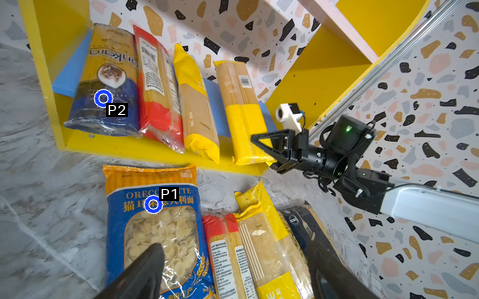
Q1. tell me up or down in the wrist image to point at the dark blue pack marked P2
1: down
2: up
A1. 2

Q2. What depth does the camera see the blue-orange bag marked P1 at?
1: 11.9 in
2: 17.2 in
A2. 1

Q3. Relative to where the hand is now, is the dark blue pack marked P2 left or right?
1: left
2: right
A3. 1

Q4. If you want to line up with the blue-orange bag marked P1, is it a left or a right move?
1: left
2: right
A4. 1

